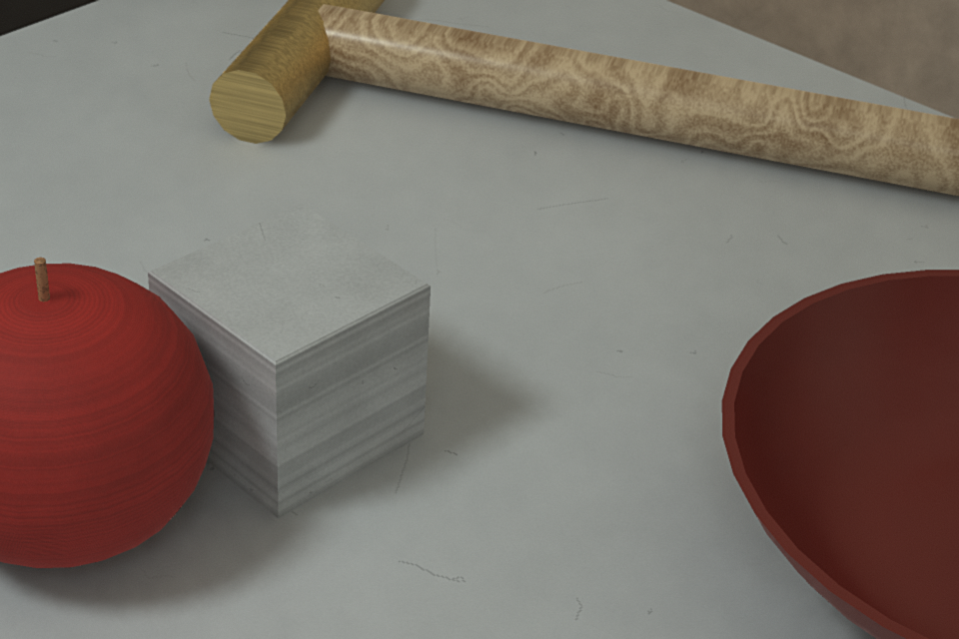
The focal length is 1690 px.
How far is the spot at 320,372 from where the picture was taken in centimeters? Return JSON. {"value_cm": 40.2}
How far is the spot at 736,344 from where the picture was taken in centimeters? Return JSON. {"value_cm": 48.7}
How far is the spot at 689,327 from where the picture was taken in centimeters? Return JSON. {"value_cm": 49.2}
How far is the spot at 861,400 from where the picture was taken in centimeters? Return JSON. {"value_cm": 44.8}
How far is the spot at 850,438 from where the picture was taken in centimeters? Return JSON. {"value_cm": 44.1}
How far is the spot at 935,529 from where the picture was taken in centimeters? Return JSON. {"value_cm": 42.2}
